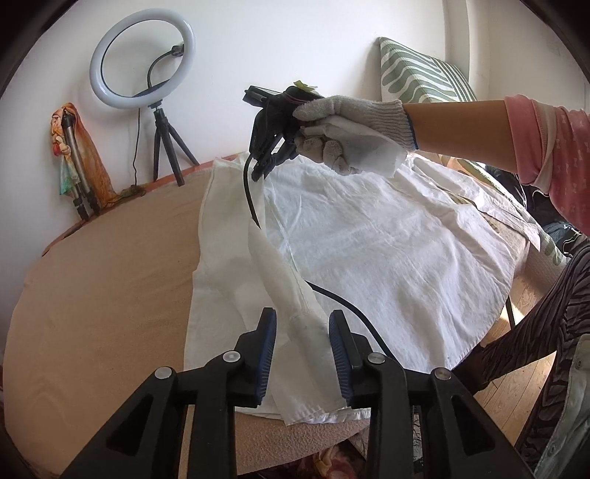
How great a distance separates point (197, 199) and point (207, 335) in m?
0.286

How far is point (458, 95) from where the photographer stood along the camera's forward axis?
565 millimetres

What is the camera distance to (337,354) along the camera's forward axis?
8.9 centimetres

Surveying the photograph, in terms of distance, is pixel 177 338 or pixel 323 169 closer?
pixel 177 338

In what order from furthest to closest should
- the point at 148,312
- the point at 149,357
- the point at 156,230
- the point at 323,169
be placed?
the point at 323,169 → the point at 156,230 → the point at 148,312 → the point at 149,357

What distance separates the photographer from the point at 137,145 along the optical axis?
0.435 metres

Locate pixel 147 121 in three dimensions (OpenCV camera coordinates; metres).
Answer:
(-0.388, -0.344, 0.411)

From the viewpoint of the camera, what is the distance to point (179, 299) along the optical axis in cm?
22.2

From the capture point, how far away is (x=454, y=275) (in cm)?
22.1

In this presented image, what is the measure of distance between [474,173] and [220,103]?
0.717m

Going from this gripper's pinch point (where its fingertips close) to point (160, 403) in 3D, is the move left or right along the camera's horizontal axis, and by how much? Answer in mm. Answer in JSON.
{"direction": "left", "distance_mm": 40}

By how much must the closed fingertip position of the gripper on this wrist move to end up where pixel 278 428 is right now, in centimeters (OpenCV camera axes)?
(-1.4, 9.5, 0.1)

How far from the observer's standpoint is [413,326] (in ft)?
0.602

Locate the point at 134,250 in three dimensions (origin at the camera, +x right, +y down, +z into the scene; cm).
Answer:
(-26.2, -0.7, 29.3)

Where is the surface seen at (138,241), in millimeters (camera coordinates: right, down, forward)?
(-264, -22, 308)

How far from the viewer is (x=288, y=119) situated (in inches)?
9.88

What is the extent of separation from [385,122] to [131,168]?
2.011 feet

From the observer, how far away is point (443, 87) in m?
0.529

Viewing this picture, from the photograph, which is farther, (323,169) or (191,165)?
(191,165)

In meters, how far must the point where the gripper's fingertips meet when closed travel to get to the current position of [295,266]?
0.117

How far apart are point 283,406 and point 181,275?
0.192 m

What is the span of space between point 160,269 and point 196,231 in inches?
3.18

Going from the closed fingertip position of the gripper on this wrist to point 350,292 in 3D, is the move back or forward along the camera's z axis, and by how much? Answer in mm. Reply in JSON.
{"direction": "forward", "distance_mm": 84}

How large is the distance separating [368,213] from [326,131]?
0.131 m

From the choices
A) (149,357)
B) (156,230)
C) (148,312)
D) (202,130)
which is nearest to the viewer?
(149,357)

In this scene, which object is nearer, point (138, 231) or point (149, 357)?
point (149, 357)

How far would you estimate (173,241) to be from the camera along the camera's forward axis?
29.9 cm
